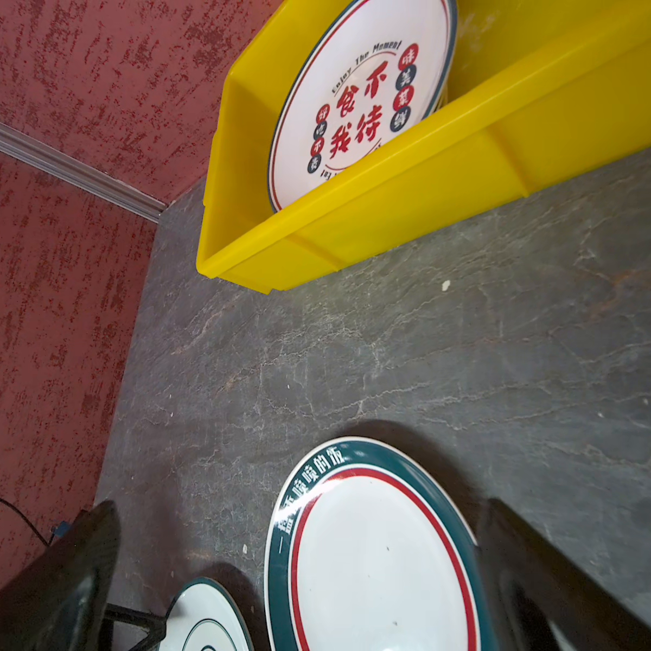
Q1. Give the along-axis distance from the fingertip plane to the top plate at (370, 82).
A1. 29.7 cm

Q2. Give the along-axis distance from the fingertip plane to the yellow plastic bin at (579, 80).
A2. 11.4 cm

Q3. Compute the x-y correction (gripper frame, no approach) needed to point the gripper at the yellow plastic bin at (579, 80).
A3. 11.7 cm to the right / 10.3 cm up

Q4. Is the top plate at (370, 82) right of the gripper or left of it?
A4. right

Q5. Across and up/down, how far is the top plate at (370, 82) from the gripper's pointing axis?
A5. 6.3 cm to the right / 11.7 cm up

